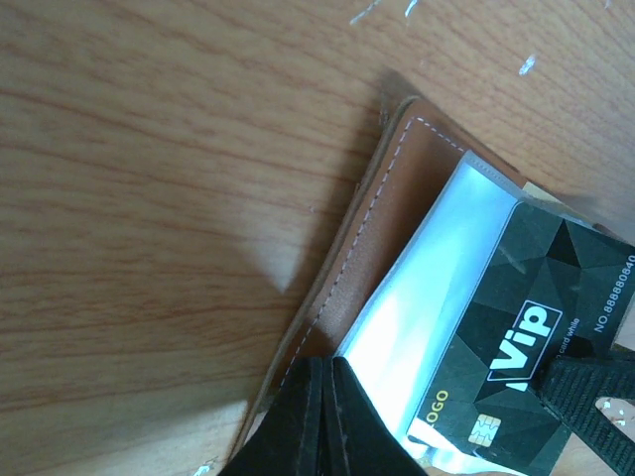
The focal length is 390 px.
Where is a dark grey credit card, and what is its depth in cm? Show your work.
Location: (552, 297)
Opposite edges: (478, 455), (585, 227)
Span in pixels = √((585 − 478)² + (455 − 227)²) = 252 px
True span ≈ 8.5 cm
Distance = focal length × true span / span in pixels = 390 × 8.5 / 252 = 13.2 cm
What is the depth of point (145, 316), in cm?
7.4
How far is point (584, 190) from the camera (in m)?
0.136
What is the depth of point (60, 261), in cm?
6.4
